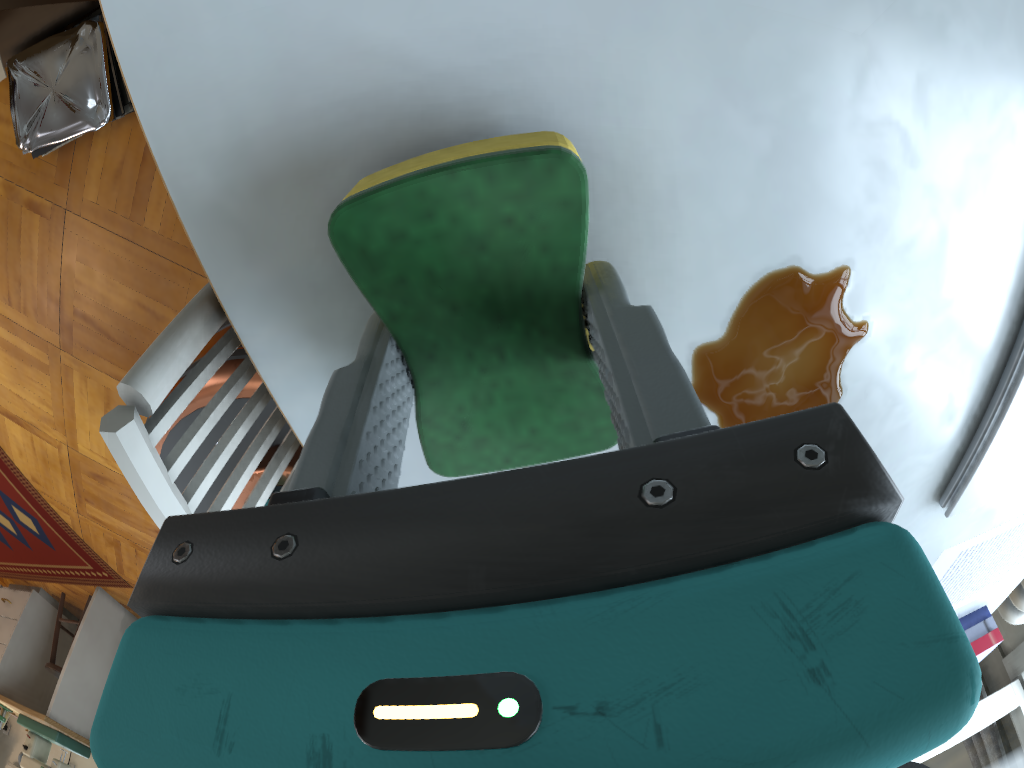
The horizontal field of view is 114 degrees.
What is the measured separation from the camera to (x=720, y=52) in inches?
5.09

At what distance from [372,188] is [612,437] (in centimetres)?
10.0

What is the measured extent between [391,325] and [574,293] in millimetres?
47

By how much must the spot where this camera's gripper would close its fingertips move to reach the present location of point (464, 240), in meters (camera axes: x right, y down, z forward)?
(-0.006, -0.013, -0.033)

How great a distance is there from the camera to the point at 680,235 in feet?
0.552

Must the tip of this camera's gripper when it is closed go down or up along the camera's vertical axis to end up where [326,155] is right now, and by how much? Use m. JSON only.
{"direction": "up", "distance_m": 0.052}

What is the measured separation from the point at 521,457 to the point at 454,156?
0.092 metres

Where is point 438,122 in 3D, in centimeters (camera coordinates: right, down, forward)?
(-2.3, -8.0, 14.4)

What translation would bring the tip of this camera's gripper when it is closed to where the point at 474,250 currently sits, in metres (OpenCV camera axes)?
(-0.004, -0.011, -0.031)

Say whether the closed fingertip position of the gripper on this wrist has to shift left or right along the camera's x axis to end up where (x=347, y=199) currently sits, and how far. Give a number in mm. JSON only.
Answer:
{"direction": "left", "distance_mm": 34}

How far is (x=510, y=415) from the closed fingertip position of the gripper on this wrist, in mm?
31

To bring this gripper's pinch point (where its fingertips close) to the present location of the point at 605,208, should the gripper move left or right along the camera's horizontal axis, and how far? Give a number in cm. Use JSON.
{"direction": "right", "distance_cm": 3.6}

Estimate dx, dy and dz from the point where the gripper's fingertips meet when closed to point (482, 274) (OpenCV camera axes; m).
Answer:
(-0.002, -0.006, -0.027)

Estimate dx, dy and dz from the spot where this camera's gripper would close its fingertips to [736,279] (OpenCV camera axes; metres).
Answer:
(0.089, -0.018, 0.028)

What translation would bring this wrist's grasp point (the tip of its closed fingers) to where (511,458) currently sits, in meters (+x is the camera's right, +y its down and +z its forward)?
(0.005, 0.045, 0.011)

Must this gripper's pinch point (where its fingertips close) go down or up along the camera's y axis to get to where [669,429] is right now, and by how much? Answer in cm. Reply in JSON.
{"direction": "down", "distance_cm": 2.9}

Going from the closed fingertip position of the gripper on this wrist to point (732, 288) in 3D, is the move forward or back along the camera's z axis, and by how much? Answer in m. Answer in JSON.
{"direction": "forward", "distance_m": 0.030}

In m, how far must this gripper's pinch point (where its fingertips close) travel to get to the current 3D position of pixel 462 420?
0.033

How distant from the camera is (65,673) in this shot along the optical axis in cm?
140.9

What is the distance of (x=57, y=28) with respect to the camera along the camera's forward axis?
549 mm
